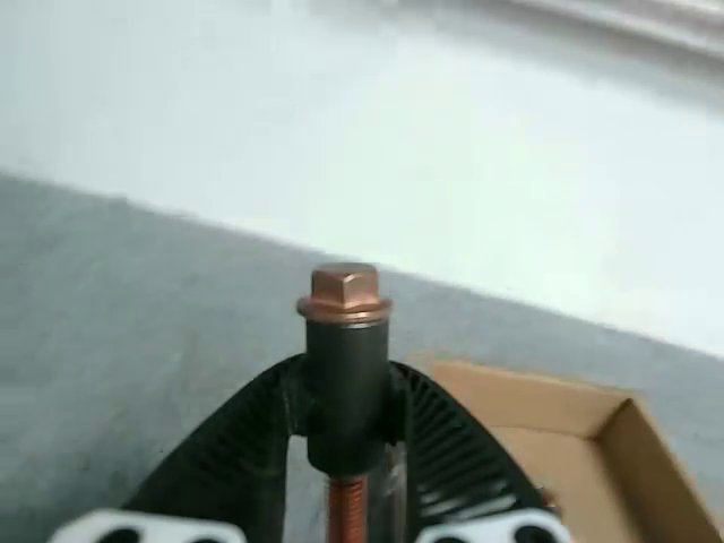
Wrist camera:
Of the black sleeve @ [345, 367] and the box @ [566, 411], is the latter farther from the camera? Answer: Yes
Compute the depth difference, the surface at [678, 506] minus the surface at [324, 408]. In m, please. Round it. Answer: Taking the surface at [324, 408] as the reference, the surface at [678, 506] is farther away by 0.16 metres.
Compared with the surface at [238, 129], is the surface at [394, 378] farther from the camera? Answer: No
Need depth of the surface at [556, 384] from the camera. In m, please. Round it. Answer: The distance between the lens and the surface at [556, 384] is 0.31 metres.
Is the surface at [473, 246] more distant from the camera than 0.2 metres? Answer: Yes
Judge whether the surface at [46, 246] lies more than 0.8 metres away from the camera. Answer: No
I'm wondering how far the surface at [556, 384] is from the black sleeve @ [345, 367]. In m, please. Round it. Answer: The black sleeve @ [345, 367] and the surface at [556, 384] sit about 0.25 metres from each other.
